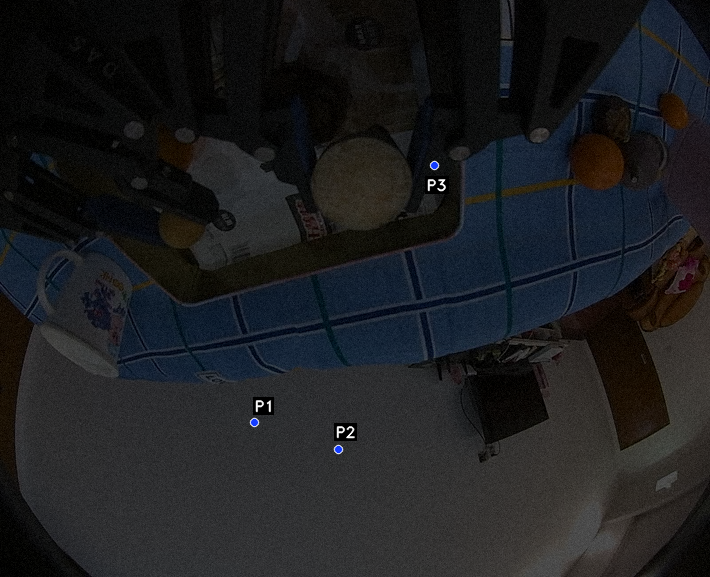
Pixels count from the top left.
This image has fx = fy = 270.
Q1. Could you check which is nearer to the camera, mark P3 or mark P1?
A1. mark P3

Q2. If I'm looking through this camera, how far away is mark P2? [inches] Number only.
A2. 40.1

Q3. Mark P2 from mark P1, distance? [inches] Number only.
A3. 15.1

